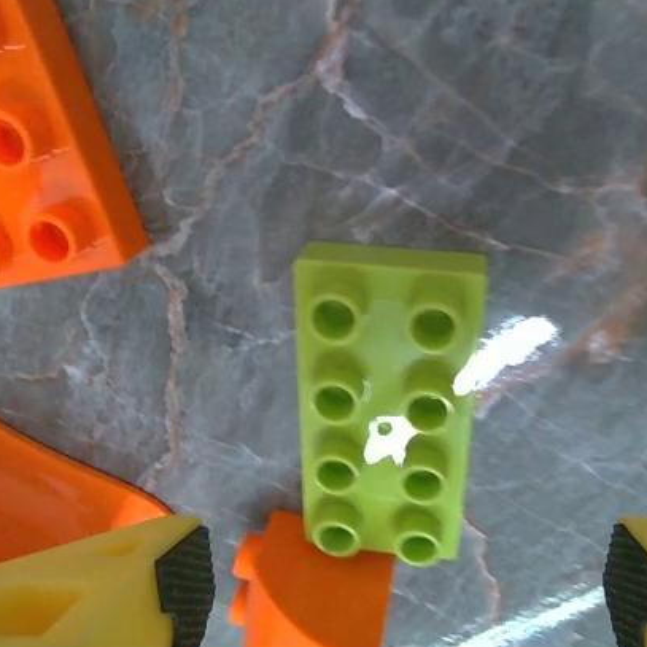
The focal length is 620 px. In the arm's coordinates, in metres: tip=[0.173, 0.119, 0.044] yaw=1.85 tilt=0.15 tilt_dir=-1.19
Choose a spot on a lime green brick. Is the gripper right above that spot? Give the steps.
Lime green brick: pixel (390, 318)
Going straight down, the gripper lands at: (424, 458)
Offset right in the picture ≈ -0.006 m
Offset up in the picture ≈ 0.026 m
Picture right, in the arm's axes = (cos(yaw), sin(yaw)) = (cos(1.85), sin(1.85)) = (-0.276, 0.961)
Picture up, in the arm's axes = (-sin(yaw), cos(yaw)) = (-0.961, -0.276)
Move = offset right · picture right + offset up · picture up = -0.006 · (-0.276, 0.961) + 0.026 · (-0.961, -0.276) = (-0.023, -0.013) m
Goal = tip + move = (0.173, 0.119) + (-0.023, -0.013) = (0.150, 0.106) m
Distance to move = √((-0.023)² + (-0.013)²) = 0.026 m
Lined up (within 0.02 m)? 0.026 ≥ 0.02, so no
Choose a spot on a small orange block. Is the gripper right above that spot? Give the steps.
Small orange block: pixel (2, 147)
Going straight down, the gripper lands at: (424, 458)
Offset right in the picture ≈ -0.066 m
Offset up in the picture ≈ 0.053 m
Picture right, in the arm's axes = (cos(yaw), sin(yaw)) = (cos(1.85), sin(1.85)) = (-0.276, 0.961)
Picture up, in the arm's axes = (-sin(yaw), cos(yaw)) = (-0.961, -0.276)
Move = offset right · picture right + offset up · picture up = -0.066 · (-0.276, 0.961) + 0.053 · (-0.961, -0.276) = (-0.033, -0.078) m
Goal = tip + move = (0.173, 0.119) + (-0.033, -0.078) = (0.140, 0.041) m
Distance to move = √((-0.033)² + (-0.078)²) = 0.085 m
Lined up (within 0.02 m)? 0.085 ≥ 0.02, so no
